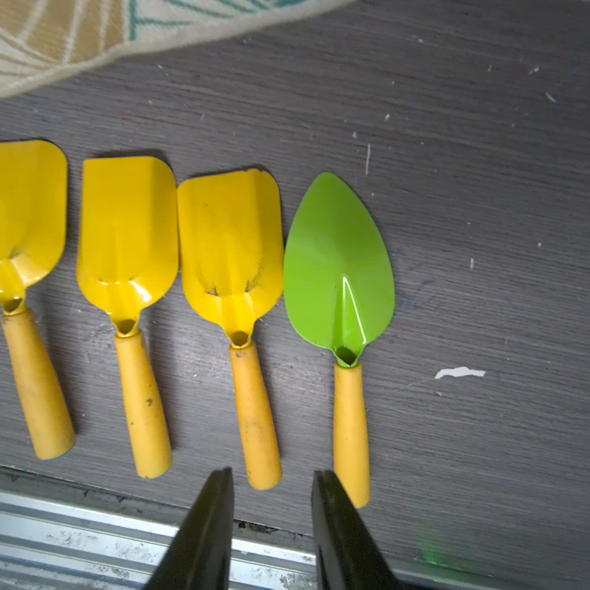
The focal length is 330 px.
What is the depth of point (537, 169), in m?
0.20
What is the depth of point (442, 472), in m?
0.25
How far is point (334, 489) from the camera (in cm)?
8.4
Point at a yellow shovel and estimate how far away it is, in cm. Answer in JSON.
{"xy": [229, 205], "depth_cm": 20.1}
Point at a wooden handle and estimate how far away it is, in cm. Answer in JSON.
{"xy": [36, 377], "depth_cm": 21.8}
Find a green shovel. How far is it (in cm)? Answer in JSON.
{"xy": [337, 267], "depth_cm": 20.5}
